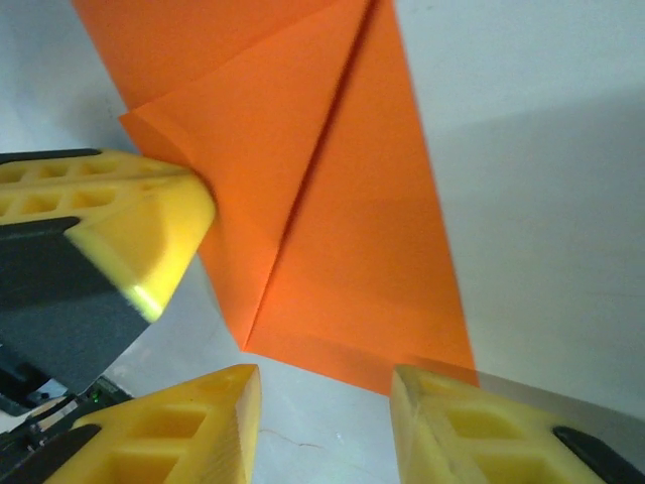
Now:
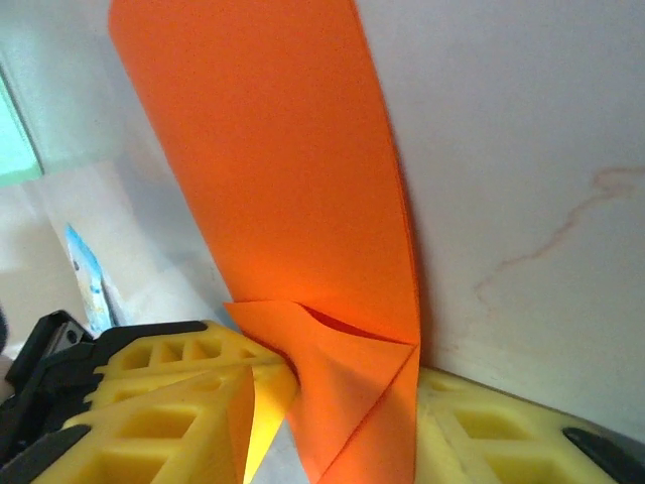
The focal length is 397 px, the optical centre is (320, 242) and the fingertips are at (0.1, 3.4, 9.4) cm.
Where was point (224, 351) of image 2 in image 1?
[120, 168]
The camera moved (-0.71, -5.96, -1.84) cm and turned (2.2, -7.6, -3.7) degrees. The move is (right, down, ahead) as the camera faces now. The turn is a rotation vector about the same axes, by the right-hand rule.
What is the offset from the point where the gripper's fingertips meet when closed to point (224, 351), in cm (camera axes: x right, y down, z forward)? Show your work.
Same point in image 1: (120, 168)
Lens distortion: small
Without the rotation = (120, 168) rotated by (-2.2, 7.6, 3.7) degrees = (188, 177)
Disparity in y = 177 − 351 = -174 px
Pixels from centre = 177 − 242 = -65 px
Depth = (focal length × move down − pixels from centre × move ahead) / disparity = (397 × (-5.96) − (-65) × (-1.84)) / (-174) = (-2366.12 − 119.6) / (-174) = -2485.72 / (-174) = 14.3 cm
Right of the camera = (x − centre x) × depth / focal length = (224 − 320) × 14.3 / 397 = -3.5 cm
Down from the camera = (y − centre y) × depth / focal length = (351 − 242) × 14.3 / 397 = 3.9 cm
Offset = (right, down, depth) − fingertips = (-3.5, 3.9, 14.3) − (0.1, 3.4, 9.4) = (-3.6, 0.5, 4.9) cm
Between the fingers? no
